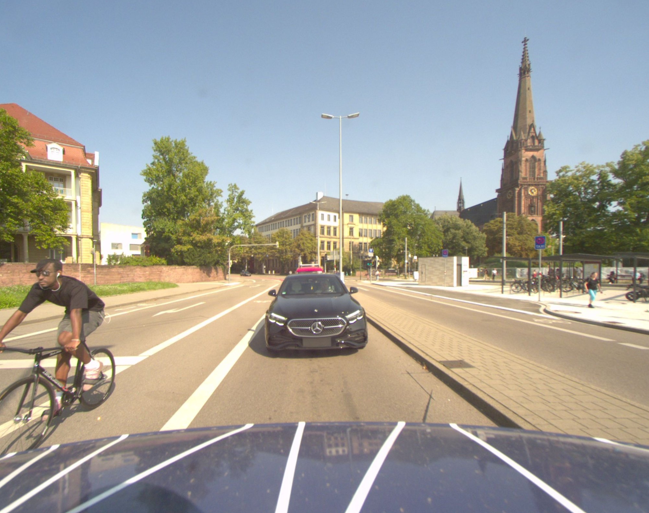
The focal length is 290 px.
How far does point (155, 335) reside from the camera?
7596 millimetres

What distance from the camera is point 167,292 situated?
21808mm

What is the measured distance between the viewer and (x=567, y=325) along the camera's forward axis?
938 centimetres

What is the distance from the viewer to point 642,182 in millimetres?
48494

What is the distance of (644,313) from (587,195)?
59.4 metres

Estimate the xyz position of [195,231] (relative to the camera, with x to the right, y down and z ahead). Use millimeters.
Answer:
(-20833, -3842, 45635)

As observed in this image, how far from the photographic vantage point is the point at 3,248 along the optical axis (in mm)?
35637

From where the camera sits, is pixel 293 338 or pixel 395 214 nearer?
pixel 293 338

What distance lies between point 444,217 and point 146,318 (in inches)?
3138

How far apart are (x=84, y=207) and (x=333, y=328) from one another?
46.3 metres

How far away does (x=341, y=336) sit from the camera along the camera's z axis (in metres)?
5.11

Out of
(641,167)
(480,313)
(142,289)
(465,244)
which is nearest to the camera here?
(480,313)

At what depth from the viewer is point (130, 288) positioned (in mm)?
21415

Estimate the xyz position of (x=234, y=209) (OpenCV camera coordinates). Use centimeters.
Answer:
(-1489, -753, 4720)

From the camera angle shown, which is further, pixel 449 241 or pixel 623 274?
pixel 449 241

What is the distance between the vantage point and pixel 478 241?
249 feet

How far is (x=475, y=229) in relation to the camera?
253ft

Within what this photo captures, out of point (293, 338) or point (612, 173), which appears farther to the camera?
point (612, 173)

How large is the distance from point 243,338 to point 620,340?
9.04m

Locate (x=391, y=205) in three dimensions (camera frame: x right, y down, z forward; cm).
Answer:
(1656, -1276, 7781)

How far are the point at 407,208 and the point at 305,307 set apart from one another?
74.5 meters

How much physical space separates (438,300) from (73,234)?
41.7 m

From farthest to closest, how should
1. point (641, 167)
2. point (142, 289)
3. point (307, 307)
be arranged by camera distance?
1. point (641, 167)
2. point (142, 289)
3. point (307, 307)
